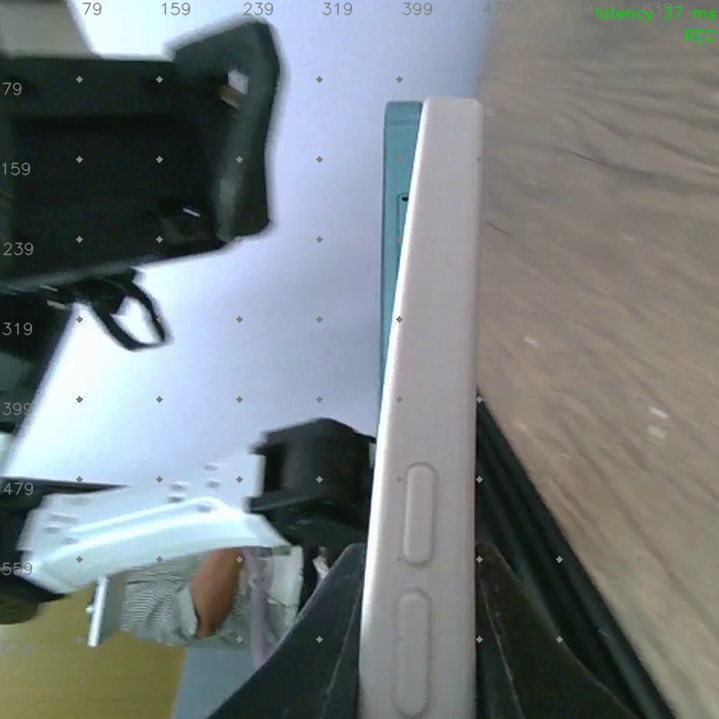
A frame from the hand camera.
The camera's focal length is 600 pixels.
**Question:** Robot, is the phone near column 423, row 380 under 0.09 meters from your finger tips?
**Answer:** yes

